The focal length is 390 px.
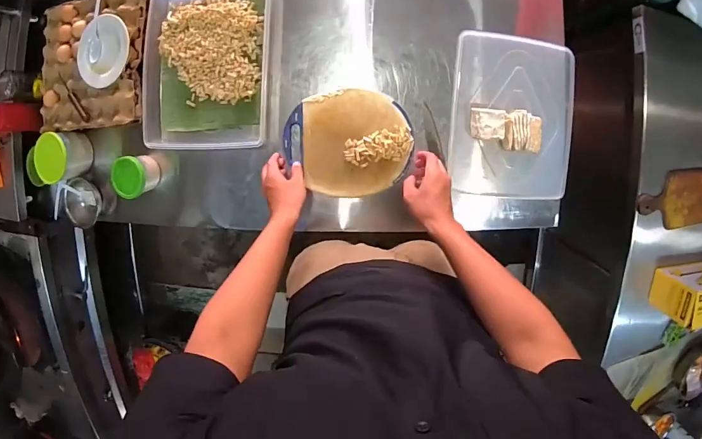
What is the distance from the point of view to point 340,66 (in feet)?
2.458

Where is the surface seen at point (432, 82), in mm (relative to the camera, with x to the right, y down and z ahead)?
(166, -281, 757)

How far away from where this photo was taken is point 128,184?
2.436ft

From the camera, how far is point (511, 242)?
162.4 cm

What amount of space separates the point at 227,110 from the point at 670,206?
3.541 feet

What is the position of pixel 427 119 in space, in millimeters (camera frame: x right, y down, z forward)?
(157, -205, 778)

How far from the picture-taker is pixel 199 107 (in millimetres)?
780

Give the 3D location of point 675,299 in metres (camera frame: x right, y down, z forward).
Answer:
(0.781, 0.230, 0.701)

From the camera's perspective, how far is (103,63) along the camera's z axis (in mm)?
655

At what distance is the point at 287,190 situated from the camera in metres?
0.694

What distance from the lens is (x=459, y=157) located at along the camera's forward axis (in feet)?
2.664

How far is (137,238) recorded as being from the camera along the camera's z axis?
1.706 metres

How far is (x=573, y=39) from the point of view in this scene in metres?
1.008

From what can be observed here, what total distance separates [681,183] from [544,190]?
40.5cm
